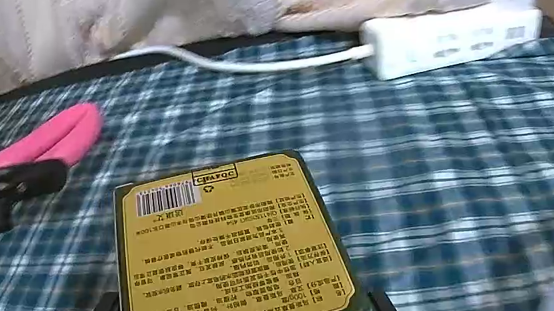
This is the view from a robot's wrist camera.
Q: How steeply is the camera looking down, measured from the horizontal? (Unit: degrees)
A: 38
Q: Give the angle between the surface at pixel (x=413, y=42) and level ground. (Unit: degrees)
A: 84
